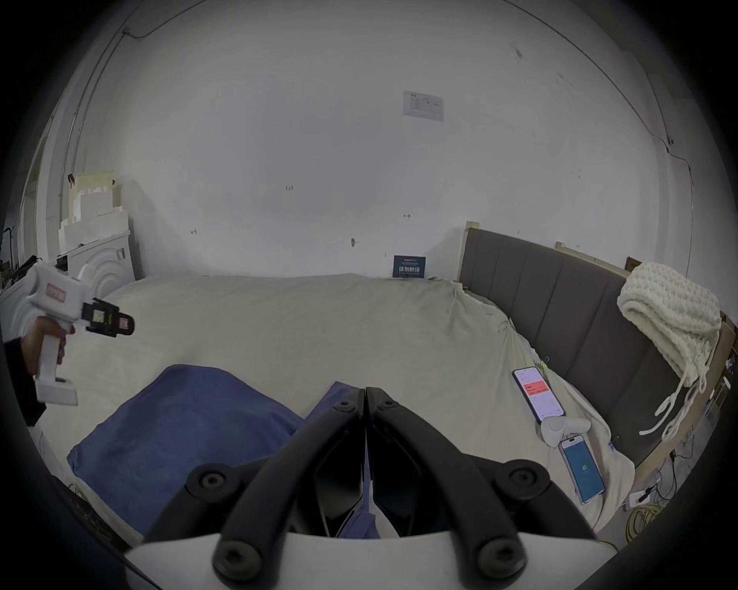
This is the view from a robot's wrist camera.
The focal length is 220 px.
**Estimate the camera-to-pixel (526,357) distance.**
Roughly 18.7 in

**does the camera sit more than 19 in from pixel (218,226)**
Yes

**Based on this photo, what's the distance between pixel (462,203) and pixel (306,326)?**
Roughly 39.9 in

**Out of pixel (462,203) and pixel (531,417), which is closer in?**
Pixel (531,417)

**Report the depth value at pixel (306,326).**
Roughly 24.8 in

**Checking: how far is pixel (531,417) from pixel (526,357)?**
Roughly 7.7 in

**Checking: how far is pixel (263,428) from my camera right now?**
Roughly 11.9 in

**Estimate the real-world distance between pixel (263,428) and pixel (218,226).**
Roughly 45.7 in

